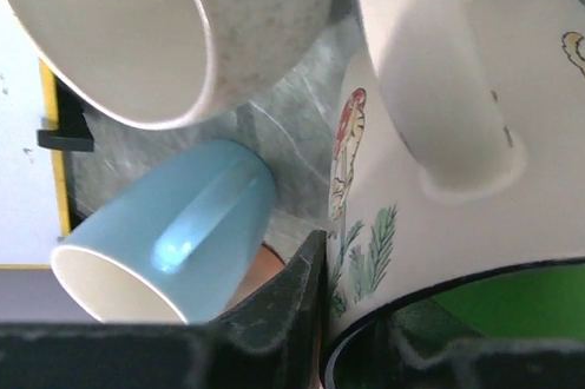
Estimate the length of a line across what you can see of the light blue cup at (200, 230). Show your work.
True size: about 12.2 cm
Opposite edges: (90, 313), (272, 176)
Size in the image = sqrt((272 - 90)^2 + (313 - 176)^2) = 228 px
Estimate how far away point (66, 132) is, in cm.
28.4
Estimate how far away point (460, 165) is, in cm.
7.8
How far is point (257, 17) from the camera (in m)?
0.129
